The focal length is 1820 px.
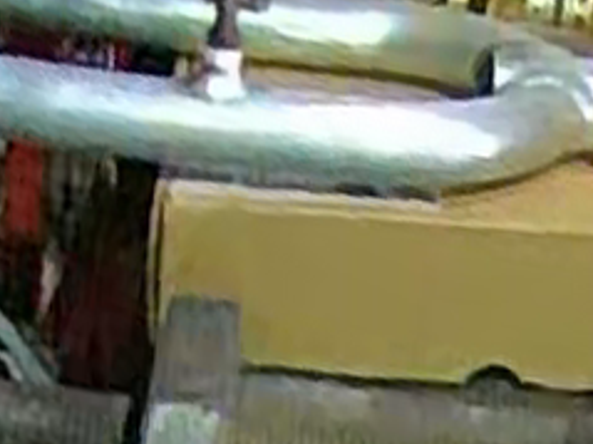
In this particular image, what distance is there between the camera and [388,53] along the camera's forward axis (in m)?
0.74

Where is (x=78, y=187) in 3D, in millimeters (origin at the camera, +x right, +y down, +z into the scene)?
(-133, -21, 1112)

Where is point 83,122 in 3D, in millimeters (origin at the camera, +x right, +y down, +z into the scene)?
(-77, -36, 663)

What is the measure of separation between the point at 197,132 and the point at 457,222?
10.3 cm

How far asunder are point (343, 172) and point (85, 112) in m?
0.10

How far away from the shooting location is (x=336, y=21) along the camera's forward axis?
746 millimetres

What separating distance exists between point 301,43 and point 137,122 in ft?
0.38

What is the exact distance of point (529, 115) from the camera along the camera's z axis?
0.69 meters

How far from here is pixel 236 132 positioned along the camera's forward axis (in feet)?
2.20

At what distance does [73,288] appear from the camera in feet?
3.66

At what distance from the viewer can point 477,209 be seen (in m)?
0.68

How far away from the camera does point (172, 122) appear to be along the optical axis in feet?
2.19

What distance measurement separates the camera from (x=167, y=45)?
2.483ft

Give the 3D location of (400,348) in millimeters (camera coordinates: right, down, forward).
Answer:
(41, 49, 705)

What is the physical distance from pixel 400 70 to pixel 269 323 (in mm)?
119

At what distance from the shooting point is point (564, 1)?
77.7cm
